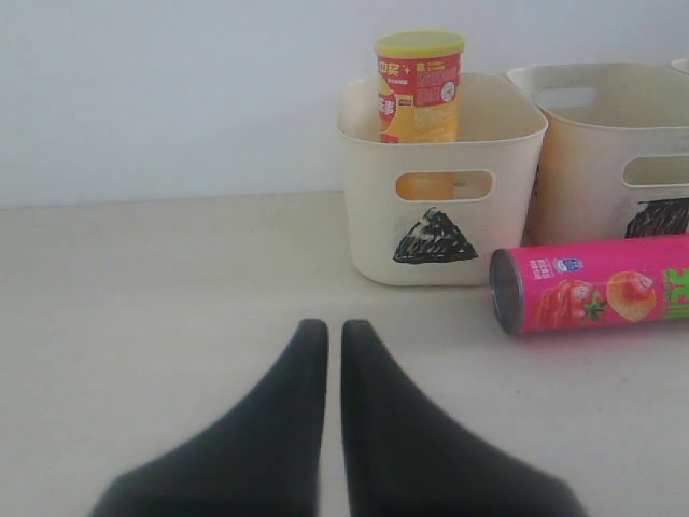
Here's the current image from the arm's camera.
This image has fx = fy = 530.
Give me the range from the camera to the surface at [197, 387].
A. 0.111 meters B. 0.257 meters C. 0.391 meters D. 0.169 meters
C
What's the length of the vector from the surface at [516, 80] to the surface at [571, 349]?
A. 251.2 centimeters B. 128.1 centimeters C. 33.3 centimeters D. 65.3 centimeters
C
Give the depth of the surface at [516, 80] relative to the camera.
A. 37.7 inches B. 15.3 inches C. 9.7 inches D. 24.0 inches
D
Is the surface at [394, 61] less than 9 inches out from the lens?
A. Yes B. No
B
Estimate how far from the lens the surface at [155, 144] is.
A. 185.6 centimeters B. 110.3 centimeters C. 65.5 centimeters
C
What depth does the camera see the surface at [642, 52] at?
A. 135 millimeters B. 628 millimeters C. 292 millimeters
B
